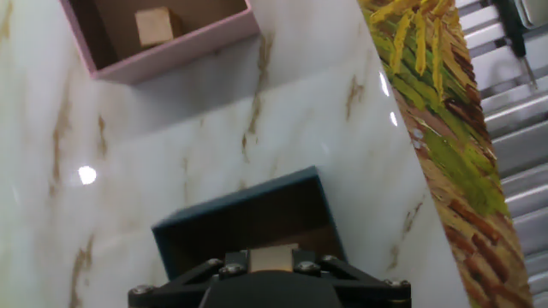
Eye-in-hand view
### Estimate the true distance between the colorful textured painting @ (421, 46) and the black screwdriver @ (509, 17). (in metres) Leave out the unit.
0.084

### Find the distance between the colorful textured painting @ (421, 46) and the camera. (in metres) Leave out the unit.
0.369

